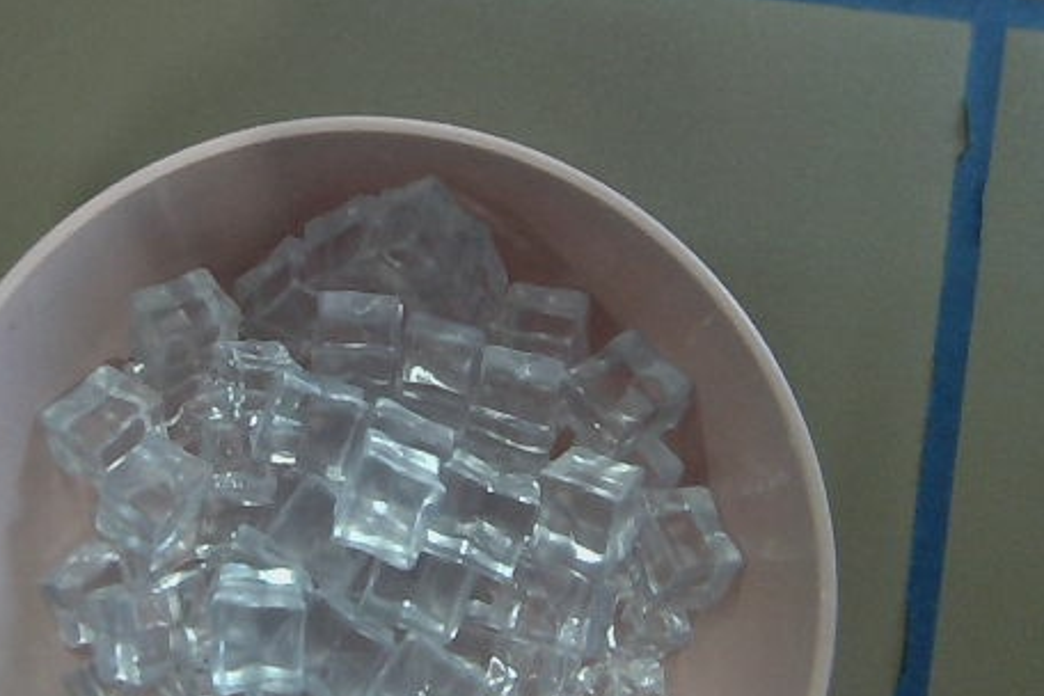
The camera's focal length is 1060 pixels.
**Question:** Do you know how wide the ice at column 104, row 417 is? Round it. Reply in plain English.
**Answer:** About 3 cm.

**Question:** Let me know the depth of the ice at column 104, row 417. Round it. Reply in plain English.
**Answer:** 28 cm or so.

